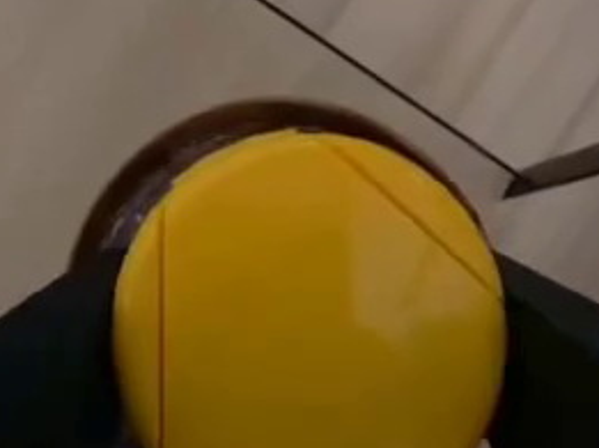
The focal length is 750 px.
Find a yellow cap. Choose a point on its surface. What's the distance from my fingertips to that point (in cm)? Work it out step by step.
Where the fingertips would meet: at (303, 291), depth ~ 11.0 cm
Yellow cap: at (308, 327), depth ~ 8.2 cm
Forward = object depth - fingertip depth = 8.2 - 11.0 = -2.8 cm
Right of the fingertips ~ -0.2 cm
Down from the fingertips ~ -0.1 cm
Total distance = sqrt(forward**2 + right**2 + down**2) = sqrt((-2.8)**2 + (-0.2)**2 + (-0.1)**2) = 2.8 cm
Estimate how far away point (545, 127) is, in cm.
27.5
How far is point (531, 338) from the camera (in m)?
0.08
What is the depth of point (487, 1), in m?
0.28
